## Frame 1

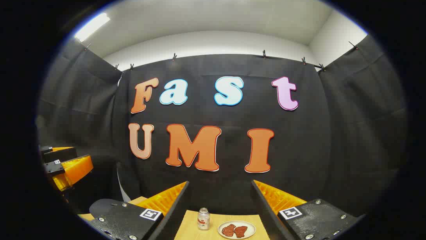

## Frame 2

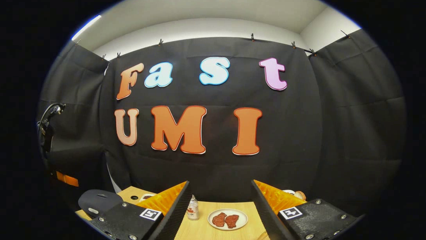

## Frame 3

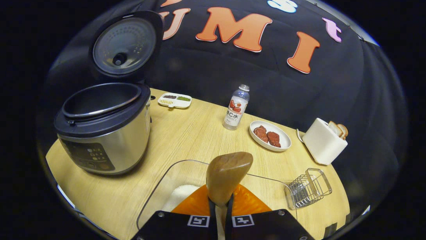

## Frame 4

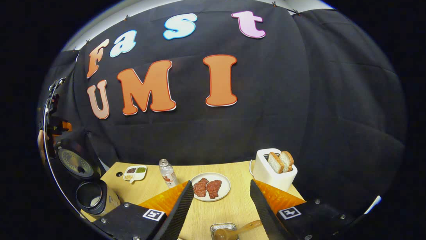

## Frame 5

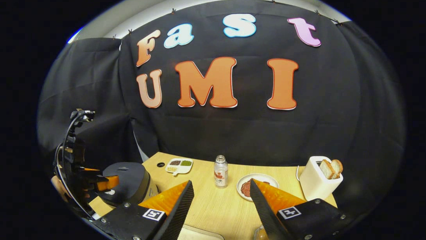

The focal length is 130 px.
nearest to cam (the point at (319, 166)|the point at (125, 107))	The point at (319, 166)
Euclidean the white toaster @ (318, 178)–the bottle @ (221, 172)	404 millimeters
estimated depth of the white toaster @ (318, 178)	289 millimeters
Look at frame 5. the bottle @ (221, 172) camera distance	473 millimeters
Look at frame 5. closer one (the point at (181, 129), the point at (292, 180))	The point at (292, 180)
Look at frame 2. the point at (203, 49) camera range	779 millimeters
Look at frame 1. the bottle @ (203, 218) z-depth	405 millimeters
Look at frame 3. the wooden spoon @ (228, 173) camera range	82 millimeters
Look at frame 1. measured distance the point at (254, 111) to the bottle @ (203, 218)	744 millimeters
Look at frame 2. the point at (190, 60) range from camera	772 millimeters
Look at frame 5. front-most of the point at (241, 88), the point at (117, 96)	The point at (241, 88)
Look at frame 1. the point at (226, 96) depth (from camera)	806 millimeters
